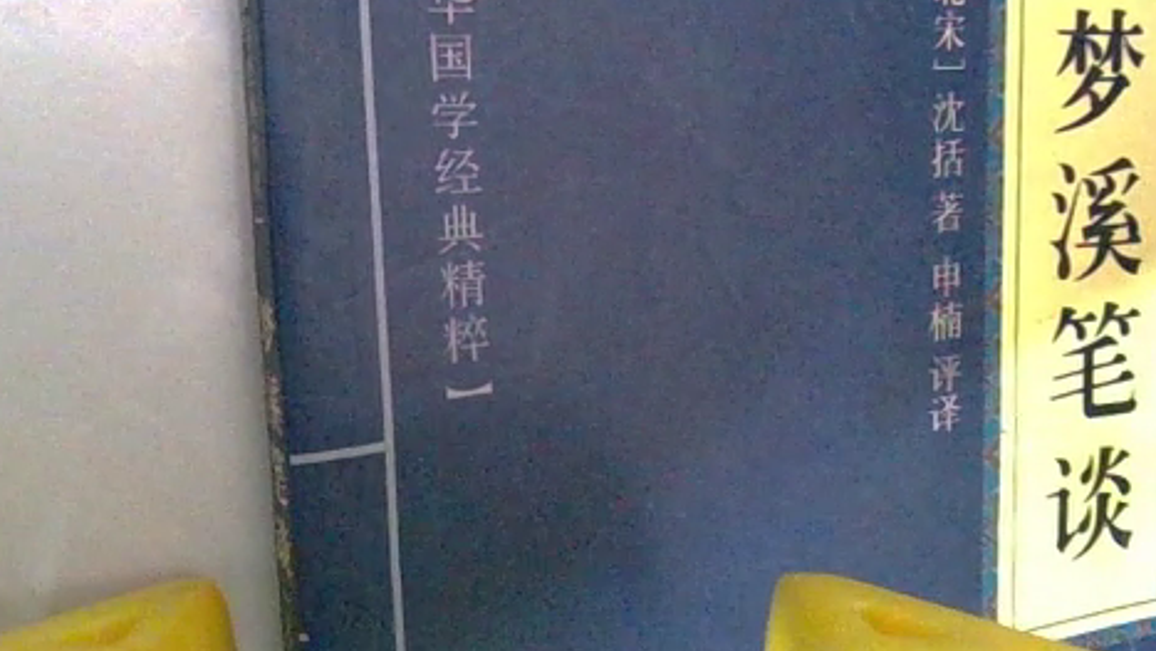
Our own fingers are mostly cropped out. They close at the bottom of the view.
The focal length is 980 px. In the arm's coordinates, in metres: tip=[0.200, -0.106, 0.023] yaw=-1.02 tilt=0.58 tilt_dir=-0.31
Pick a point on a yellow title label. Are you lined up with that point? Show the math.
Yellow title label: pixel (1097, 241)
Going straight down, the gripper lands at: (495, 625)
Gap right in the image ≈ 0.081 m
Gap up in the image ≈ 0.035 m
Image right, in the arm's axes = (cos(yaw), sin(yaw)) = (cos(-1.02), sin(-1.02)) = (0.523, -0.852)
Image up, in the arm's axes = (-sin(yaw), cos(yaw)) = (0.852, 0.523)
Move = gap right × image right + gap up × image up = 0.081 × (0.523, -0.852) + 0.035 × (0.852, 0.523) = (0.072, -0.051) m
Goal = tip + move = (0.200, -0.106) + (0.072, -0.051) = (0.272, -0.157) m
Length of the move = √(0.072² + (-0.051)²) = 0.088 m
Lined up (within 0.02 m)? 0.088 ≥ 0.02, so no
